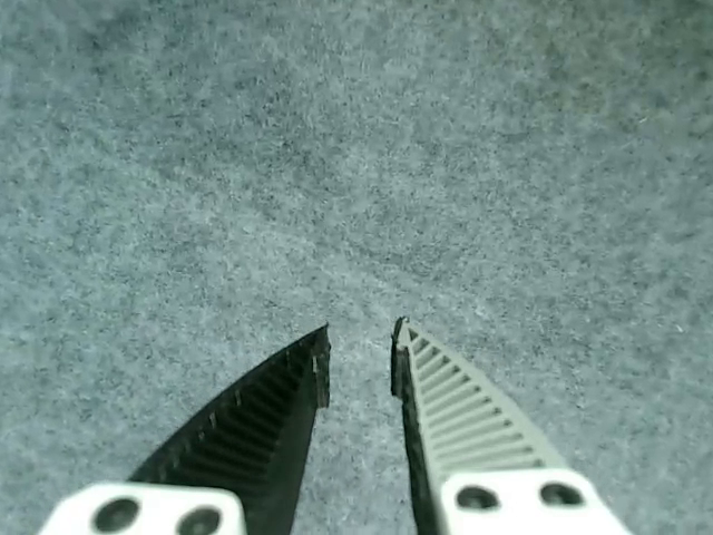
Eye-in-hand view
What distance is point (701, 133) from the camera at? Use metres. 0.164 metres
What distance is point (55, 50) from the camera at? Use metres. 0.170 metres
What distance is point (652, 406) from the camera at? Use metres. 0.177 metres
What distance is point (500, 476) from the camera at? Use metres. 0.078 metres
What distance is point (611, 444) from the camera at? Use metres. 0.180 metres
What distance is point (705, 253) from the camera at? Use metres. 0.169 metres
